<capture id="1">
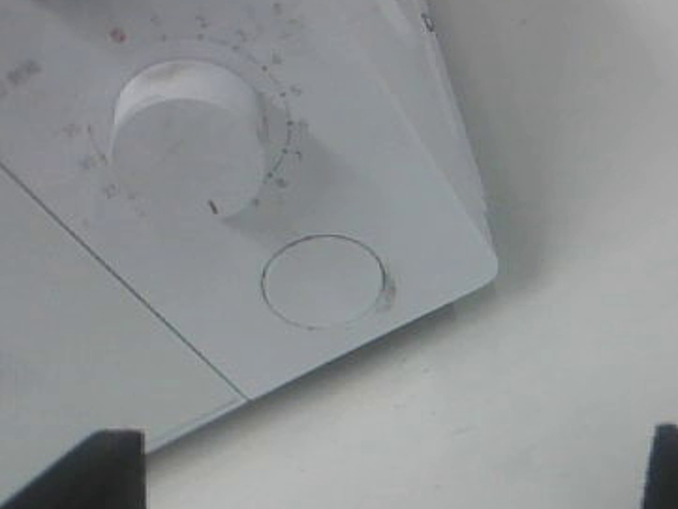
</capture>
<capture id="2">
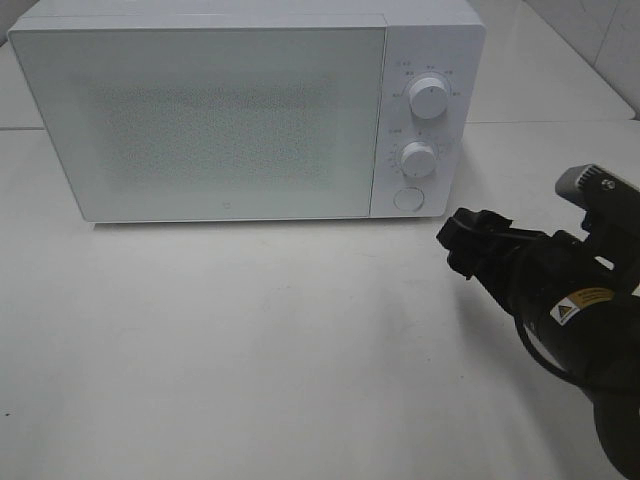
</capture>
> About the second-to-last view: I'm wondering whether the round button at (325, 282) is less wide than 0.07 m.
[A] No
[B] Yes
B
